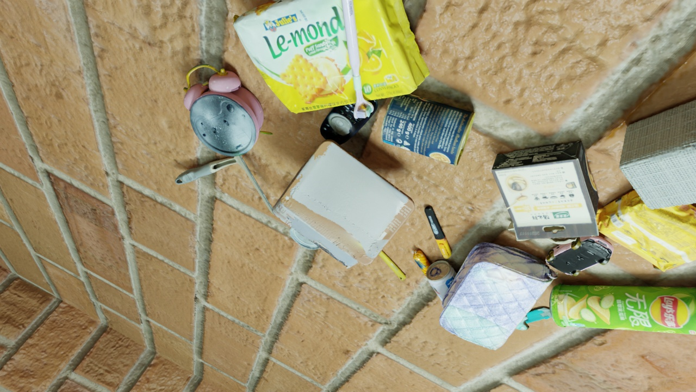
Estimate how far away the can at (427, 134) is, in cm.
67.9
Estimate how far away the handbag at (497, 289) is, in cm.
86.1
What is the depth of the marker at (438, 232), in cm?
87.9
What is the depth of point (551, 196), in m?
0.660
